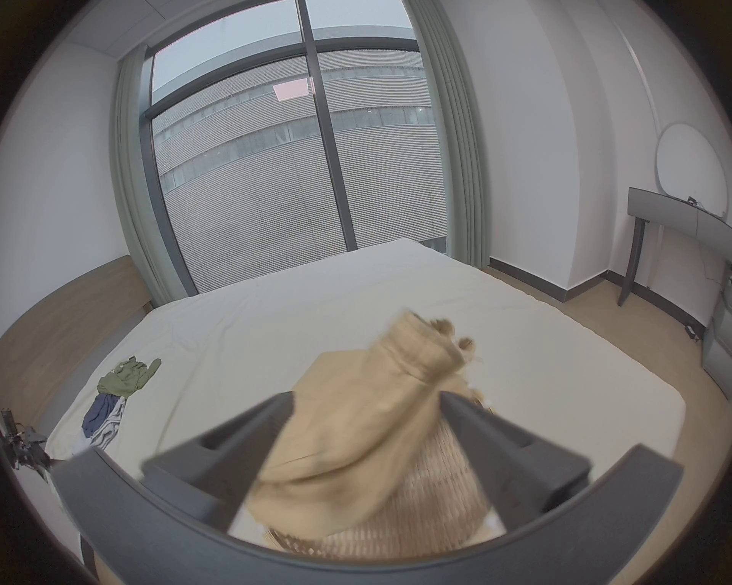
Report the depth value at pixel column 410, row 237. Use metres.
Answer:
1.5
Where along the depth axis is pixel column 500, row 201, counting from the camera? Use metres.
Answer:
1.2
Please report the distance between the lens and pixel column 413, row 228. Use metres.
Answer:
1.5
Could you estimate how far pixel column 370, row 164 is from the camera? Use metres.
Answer:
1.3
What depth would a depth sensor at the camera report for pixel column 334, row 207? Use metres.
Answer:
1.4
What's the spatial distance between pixel column 370, row 164 and pixel column 429, row 227? Use metres.
Answer:
0.7
